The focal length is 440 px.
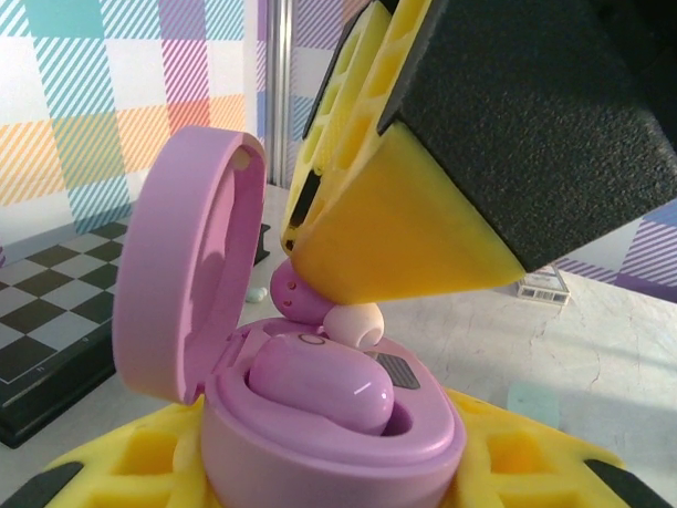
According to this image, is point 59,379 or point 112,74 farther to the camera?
point 112,74

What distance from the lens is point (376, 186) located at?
0.216 ft

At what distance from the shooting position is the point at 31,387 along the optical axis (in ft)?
1.010

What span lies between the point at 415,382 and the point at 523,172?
3.7 cm

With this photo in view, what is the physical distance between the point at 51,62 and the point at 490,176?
586 mm

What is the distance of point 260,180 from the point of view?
8.6 cm

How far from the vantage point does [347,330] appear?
0.085 metres

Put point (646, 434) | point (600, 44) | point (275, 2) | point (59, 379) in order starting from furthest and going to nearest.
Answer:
1. point (275, 2)
2. point (646, 434)
3. point (59, 379)
4. point (600, 44)

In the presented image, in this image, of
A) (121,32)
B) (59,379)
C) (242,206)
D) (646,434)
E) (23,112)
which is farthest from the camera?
(121,32)

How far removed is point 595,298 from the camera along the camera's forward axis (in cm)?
57.1

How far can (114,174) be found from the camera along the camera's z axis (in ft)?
1.951

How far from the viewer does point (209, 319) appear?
0.285ft

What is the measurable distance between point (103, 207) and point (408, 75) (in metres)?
0.634

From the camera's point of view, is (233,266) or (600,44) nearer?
(600,44)

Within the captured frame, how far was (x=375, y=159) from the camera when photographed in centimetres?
6.3

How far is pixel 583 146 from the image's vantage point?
0.217 ft

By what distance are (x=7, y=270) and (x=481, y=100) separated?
519 millimetres

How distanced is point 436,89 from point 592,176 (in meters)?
0.030

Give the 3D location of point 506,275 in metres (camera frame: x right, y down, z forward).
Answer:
(0.027, 0.003, 0.071)

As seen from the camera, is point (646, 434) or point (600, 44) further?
point (646, 434)

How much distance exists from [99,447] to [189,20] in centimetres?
70.8

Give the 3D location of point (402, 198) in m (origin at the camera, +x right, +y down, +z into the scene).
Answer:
(0.010, -0.008, 0.066)

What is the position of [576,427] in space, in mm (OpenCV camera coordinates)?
(204, 148, 373)
